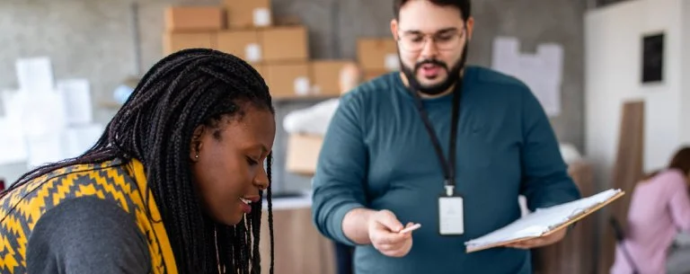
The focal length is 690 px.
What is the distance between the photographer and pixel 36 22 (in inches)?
176

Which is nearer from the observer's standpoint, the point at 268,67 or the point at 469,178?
the point at 469,178

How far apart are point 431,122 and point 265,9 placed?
3080mm

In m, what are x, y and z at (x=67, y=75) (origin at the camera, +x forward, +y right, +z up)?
(4.54, -1.81, 0.40)

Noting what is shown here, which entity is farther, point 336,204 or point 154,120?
point 336,204

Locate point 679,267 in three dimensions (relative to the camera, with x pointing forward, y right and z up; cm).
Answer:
(346, 167, -65)

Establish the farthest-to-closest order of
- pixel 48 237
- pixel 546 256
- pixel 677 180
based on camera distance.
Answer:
1. pixel 546 256
2. pixel 677 180
3. pixel 48 237

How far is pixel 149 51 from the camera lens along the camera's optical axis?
15.0 feet

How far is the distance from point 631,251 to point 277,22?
255 cm

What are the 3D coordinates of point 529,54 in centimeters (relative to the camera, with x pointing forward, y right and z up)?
(490, 130, 58)

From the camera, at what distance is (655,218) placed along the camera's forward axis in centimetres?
338

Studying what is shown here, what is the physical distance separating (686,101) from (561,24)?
1294 mm

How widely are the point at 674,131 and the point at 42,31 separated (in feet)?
12.9

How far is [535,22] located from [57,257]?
4545mm

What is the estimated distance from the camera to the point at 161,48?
456cm

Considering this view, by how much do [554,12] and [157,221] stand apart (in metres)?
4.51

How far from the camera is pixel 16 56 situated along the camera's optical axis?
4.51m

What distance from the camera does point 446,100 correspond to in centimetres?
152

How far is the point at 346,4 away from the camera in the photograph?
4695mm

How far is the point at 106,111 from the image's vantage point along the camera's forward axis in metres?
4.64

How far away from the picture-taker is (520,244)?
53.4 inches

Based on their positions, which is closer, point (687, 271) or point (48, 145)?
point (687, 271)

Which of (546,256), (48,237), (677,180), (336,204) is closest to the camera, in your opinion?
(48,237)
